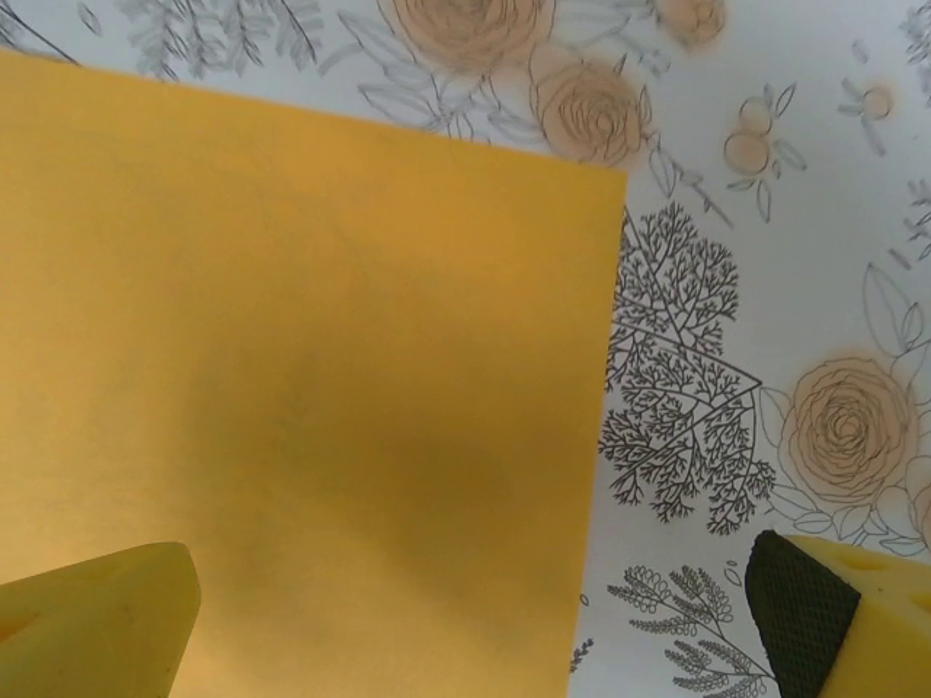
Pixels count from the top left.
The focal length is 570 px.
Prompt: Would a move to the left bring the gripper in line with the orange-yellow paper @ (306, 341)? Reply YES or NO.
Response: YES

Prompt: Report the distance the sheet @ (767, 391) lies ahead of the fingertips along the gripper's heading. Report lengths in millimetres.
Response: 57 millimetres

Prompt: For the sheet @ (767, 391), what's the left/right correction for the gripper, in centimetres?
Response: 7.6 centimetres to the right

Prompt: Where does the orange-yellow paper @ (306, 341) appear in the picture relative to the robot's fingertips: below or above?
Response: above

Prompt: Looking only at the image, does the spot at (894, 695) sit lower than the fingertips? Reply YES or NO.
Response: YES

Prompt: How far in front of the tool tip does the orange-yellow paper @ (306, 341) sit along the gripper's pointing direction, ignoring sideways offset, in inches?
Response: 1.8 inches

